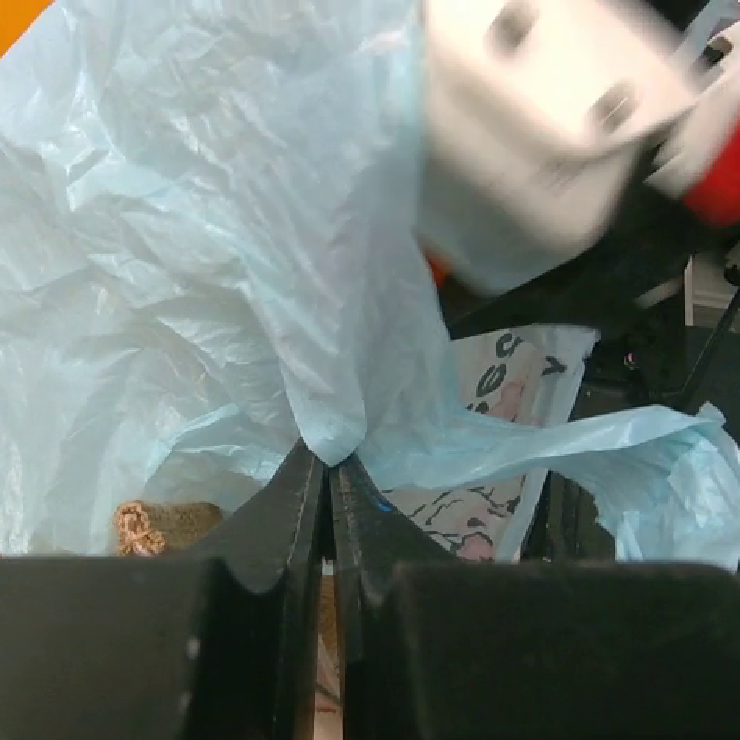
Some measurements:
The separation between the fingertips and the light-blue bag @ (183, 281) measures 5.3 cm.
